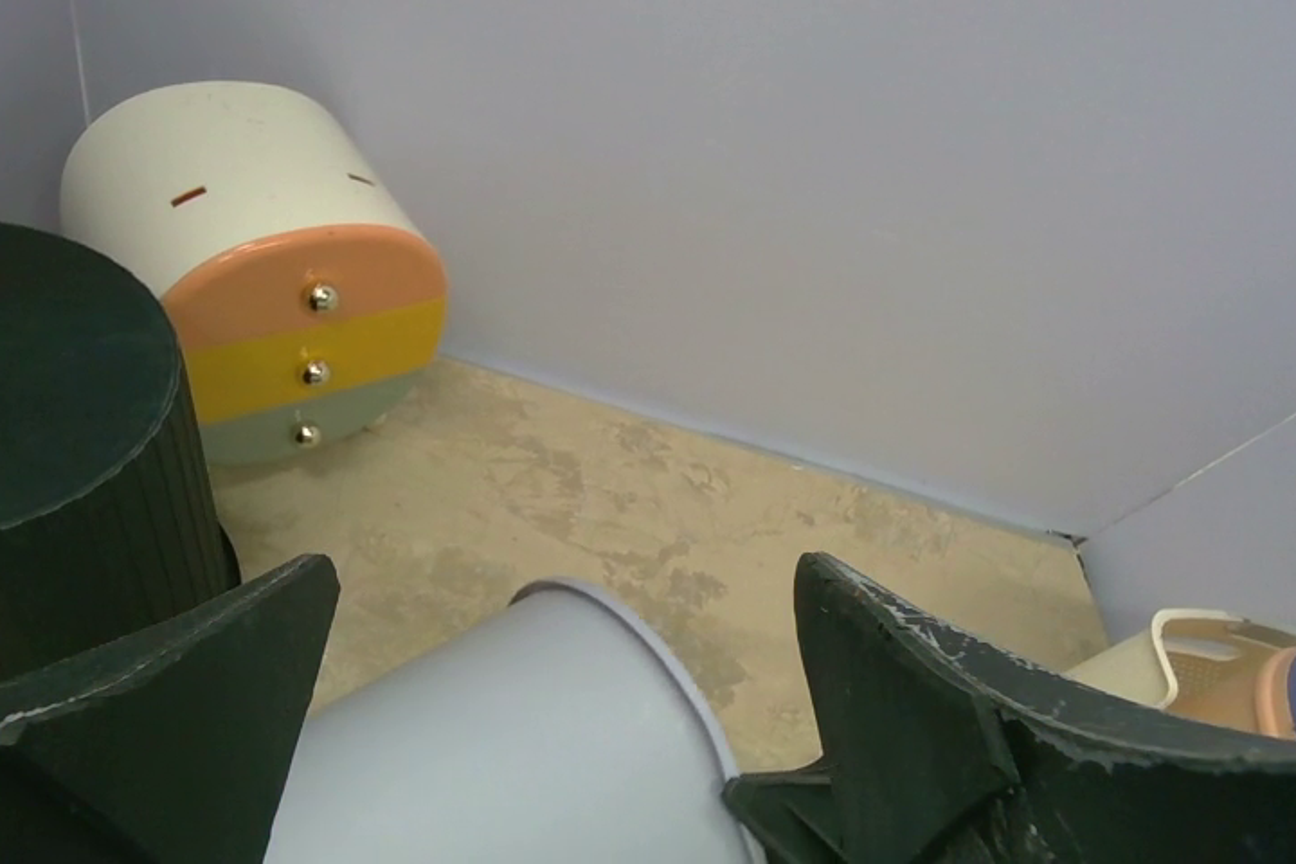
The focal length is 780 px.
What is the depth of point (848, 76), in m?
0.586
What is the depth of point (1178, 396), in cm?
81.7
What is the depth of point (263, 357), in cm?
52.8
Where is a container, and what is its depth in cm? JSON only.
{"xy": [227, 197], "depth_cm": 48.1}
